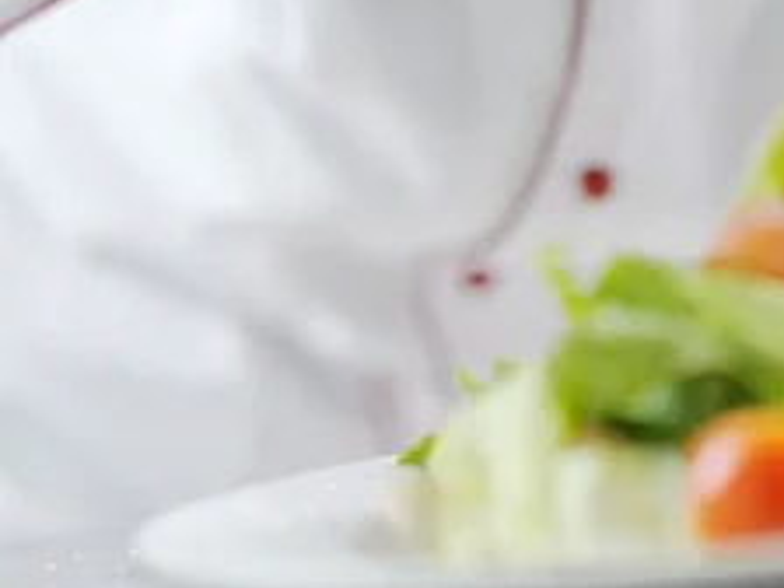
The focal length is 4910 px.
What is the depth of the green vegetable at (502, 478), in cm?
86.3
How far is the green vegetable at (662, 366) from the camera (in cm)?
84.9
